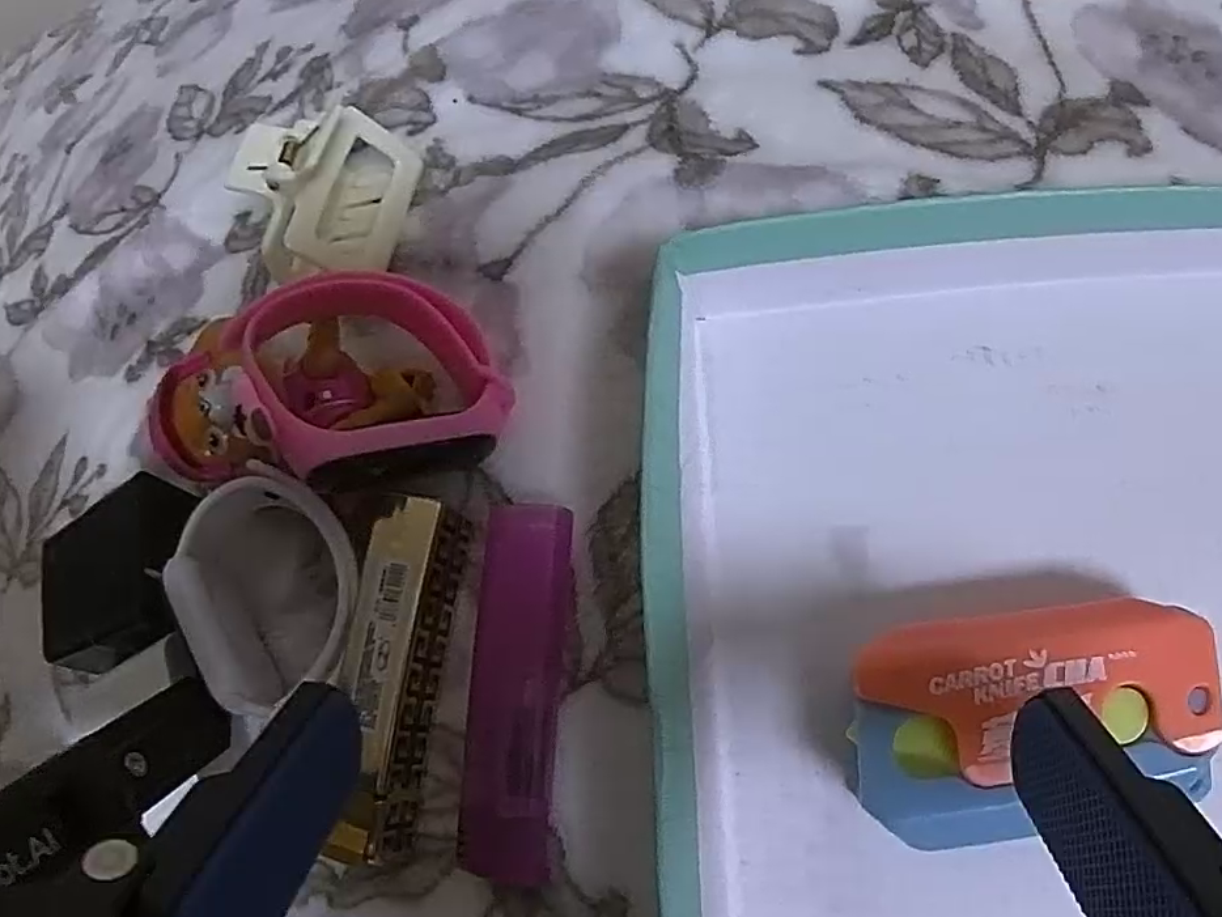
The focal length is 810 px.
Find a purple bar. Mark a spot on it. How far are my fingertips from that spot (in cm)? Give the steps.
Where the fingertips would meet: at (685, 677), depth ≈ 12.9 cm
Purple bar: at (522, 599), depth ≈ 16.7 cm
Forward = object depth - fingertip depth = 16.7 - 12.9 = 3.8 cm
Right of the fingertips ≈ -3.4 cm
Down from the fingertips ≈ -0.6 cm
Total distance = √(forward² + right² + down²) = √(3.8² + (-3.4)² + (-0.6)²) = 5.1 cm
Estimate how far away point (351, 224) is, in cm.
20.8
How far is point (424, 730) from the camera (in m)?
0.164
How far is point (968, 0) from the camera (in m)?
0.219
